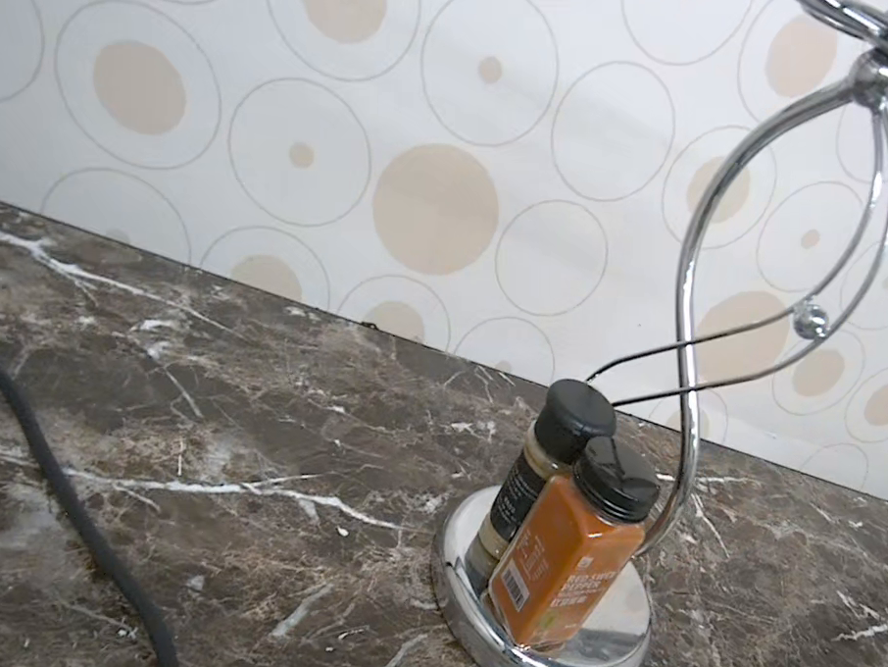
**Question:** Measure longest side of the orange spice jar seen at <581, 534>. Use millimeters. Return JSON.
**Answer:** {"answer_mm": 112}

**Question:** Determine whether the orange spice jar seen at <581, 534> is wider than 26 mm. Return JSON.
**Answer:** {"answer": true}

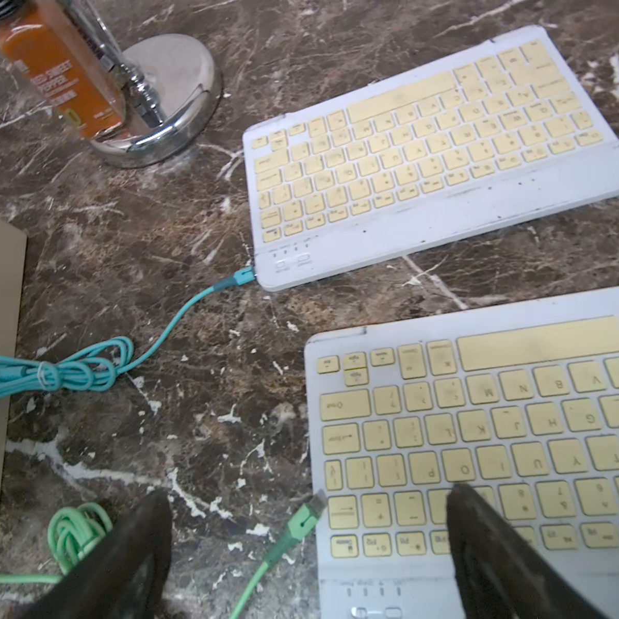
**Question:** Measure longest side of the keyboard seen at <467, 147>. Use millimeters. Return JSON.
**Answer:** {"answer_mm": 246}

